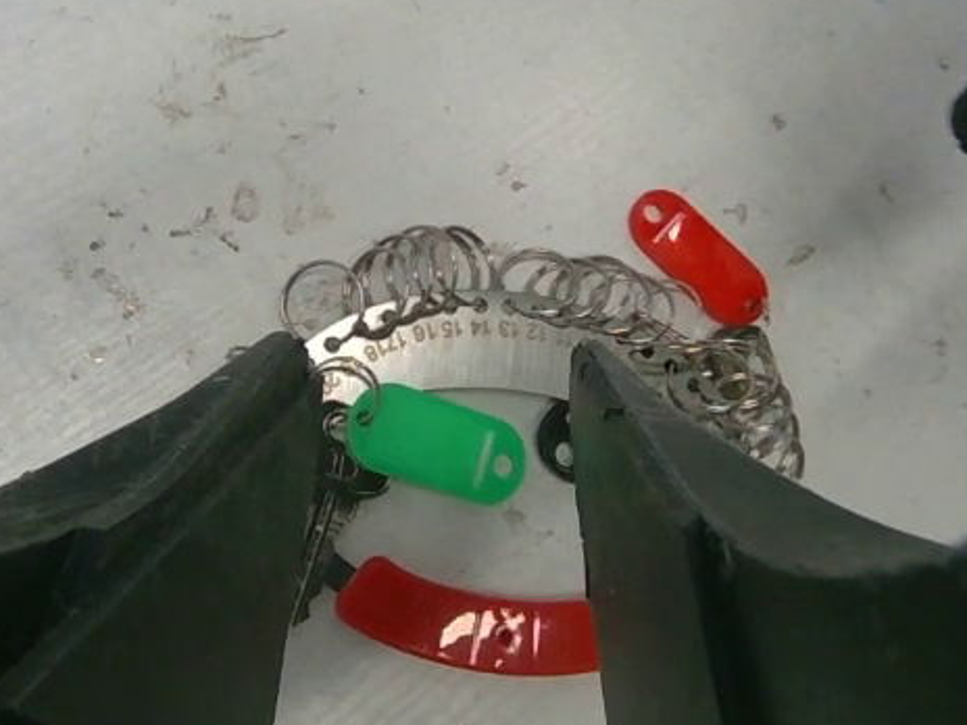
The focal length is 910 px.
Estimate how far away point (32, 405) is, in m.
0.21
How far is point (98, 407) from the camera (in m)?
0.21
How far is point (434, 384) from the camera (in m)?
0.23
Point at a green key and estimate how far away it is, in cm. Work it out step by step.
Position in the image: (419, 438)
Endpoints: (351, 416), (522, 469)
Size in pixels = sqrt((522 - 351)^2 + (469 - 416)^2) = 179 px
Physical size ≈ 4.7 cm
Distance from the camera = focal length * physical size / size in pixels = 910 * 4.7 / 179 = 23.9 cm
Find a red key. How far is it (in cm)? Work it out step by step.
Position in the image: (684, 244)
Endpoints: (637, 199), (759, 316)
Size in pixels = sqrt((759 - 637)^2 + (316 - 199)^2) = 169 px
Physical size ≈ 4.9 cm
Distance from the camera = focal length * physical size / size in pixels = 910 * 4.9 / 169 = 26.4 cm
